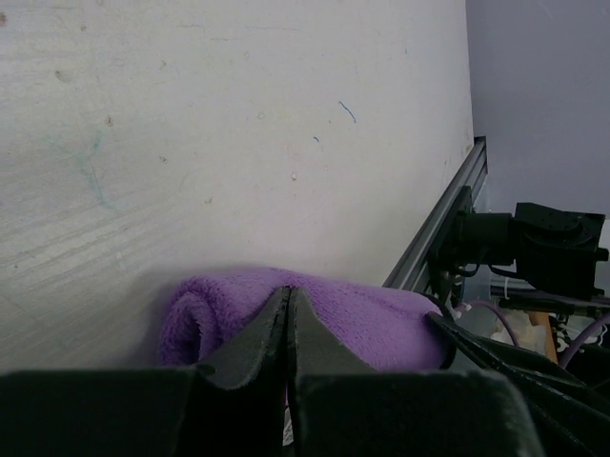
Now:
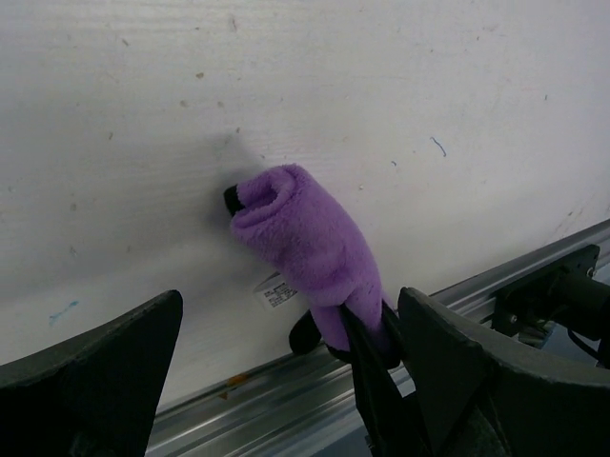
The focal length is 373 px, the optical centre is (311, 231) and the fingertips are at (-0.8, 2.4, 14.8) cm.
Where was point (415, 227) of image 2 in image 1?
[353, 211]
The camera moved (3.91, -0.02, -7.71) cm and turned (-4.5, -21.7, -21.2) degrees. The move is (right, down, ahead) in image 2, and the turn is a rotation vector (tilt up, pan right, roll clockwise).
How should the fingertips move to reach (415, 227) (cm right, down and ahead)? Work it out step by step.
In image 1: (353, 211)
Lens distortion: small
Without the rotation = (353, 211) rotated by (4.5, 21.7, 21.2) degrees = (519, 225)
Parallax in x = 519 - 415 = 104 px
Pixels from centre = 519 - 311 = 208 px
Depth = (focal length · move right - pixels from centre · move ahead) / parallax = (373 · 3.91 - 208 · (-7.71)) / 104 = (1458.43 - (-1603.68)) / 104 = 3062.11 / 104 = 29.4 cm
Right of the camera = (x - centre x) · depth / focal length = (415 - 311) · 29.4 / 373 = 8.2 cm
Down from the camera = (y - centre y) · depth / focal length = (227 - 231) · 29.4 / 373 = -0.3 cm
Offset = (right, down, depth) - fingertips = (8.2, -0.3, 29.4) - (-0.8, 2.4, 14.8) = (9.0, -2.7, 14.6) cm
Between the fingers? no
